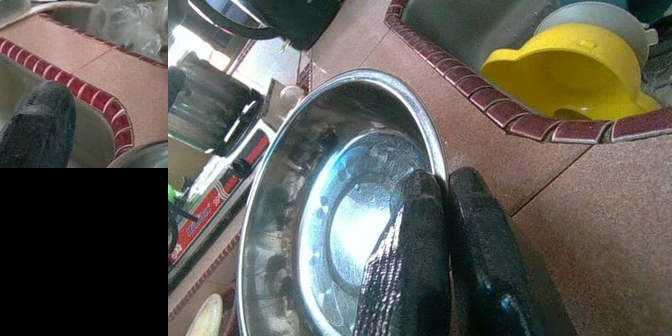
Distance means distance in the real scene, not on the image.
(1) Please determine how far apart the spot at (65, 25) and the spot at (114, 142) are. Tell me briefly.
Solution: Roughly 21.8 centimetres.
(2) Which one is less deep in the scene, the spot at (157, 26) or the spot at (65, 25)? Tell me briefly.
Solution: It's the spot at (65, 25).
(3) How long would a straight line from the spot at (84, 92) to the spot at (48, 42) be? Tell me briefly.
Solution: About 11.9 centimetres, straight-line.
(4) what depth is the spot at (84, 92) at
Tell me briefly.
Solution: Estimated at 34.4 centimetres.
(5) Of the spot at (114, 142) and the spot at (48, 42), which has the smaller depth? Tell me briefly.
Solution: Looks like the spot at (114, 142).
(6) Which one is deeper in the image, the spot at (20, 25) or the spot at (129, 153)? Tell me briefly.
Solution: That's the spot at (20, 25).
